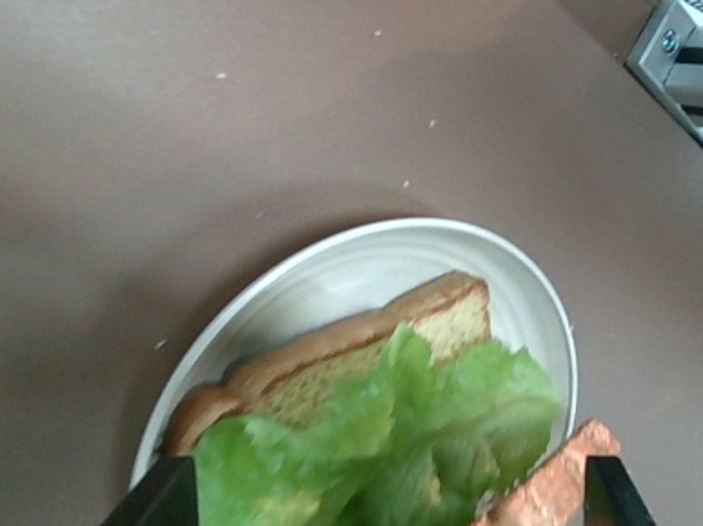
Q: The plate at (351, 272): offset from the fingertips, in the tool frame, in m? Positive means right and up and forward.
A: -0.023, 0.027, 0.116
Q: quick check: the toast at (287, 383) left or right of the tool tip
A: left
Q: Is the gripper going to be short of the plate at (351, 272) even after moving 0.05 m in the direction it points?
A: yes
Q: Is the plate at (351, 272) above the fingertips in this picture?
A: yes
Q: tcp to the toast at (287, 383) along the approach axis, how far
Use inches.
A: 3.3
